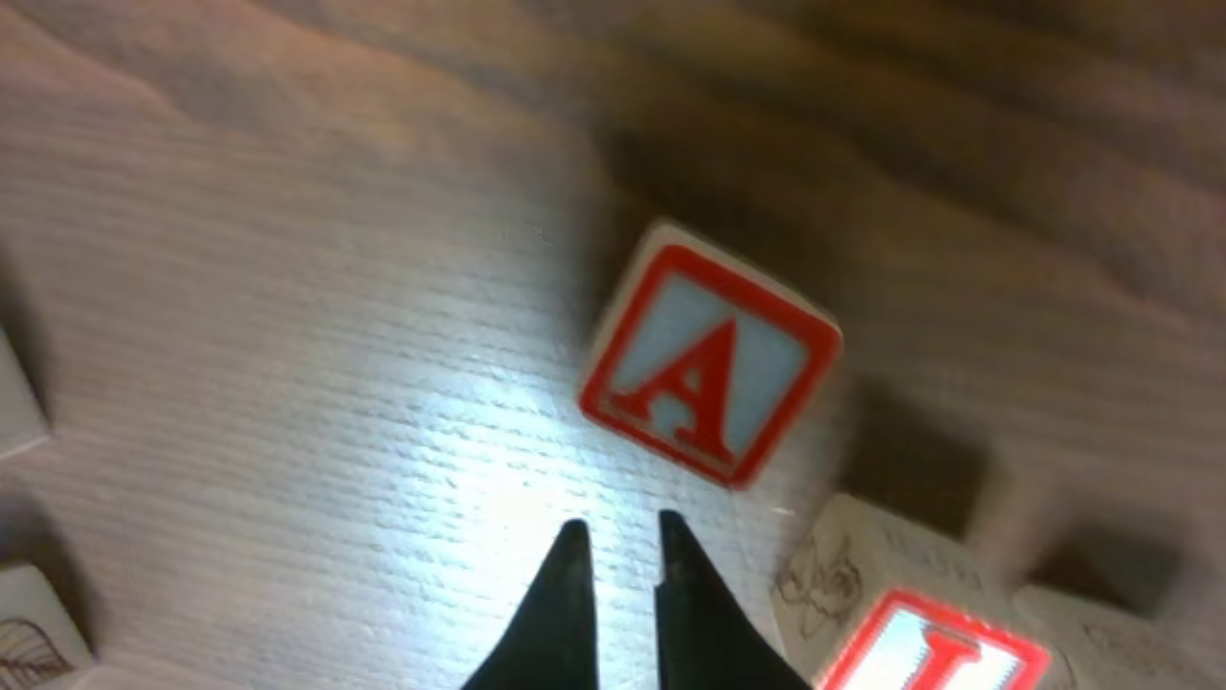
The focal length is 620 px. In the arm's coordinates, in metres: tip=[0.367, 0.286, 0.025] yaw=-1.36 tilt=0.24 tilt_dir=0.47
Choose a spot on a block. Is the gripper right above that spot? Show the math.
Block: pixel (717, 345)
Going straight down, the gripper lands at: (616, 484)
Offset right in the picture ~ 0.016 m
Offset up in the picture ~ 0.035 m
Picture right, in the arm's axes = (cos(yaw), sin(yaw)) = (cos(-1.36), sin(-1.36)) = (0.209, -0.978)
Picture up, in the arm's axes = (-sin(yaw), cos(yaw)) = (0.978, 0.209)
Move = offset right * picture right + offset up * picture up = 0.016 * (0.209, -0.978) + 0.035 * (0.978, 0.209) = (0.038, -0.008) m
Target = tip + move = (0.367, 0.286) + (0.038, -0.008) = (0.405, 0.278) m
Length of the move = sqrt(0.038**2 + (-0.008)**2) = 0.039 m
Lined up (within 0.02 m)? 0.039 >= 0.02, so no
